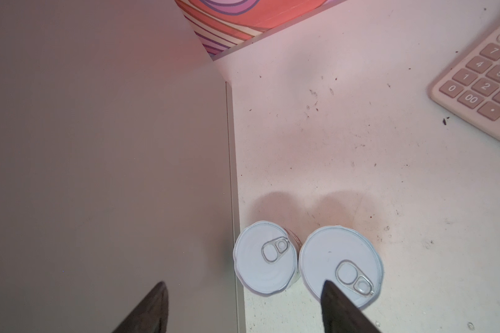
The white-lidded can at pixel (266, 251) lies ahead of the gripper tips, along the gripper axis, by 0.111m.
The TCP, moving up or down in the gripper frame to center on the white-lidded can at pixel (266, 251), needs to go 0.091m down.
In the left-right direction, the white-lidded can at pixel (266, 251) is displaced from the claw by 0.031m right.
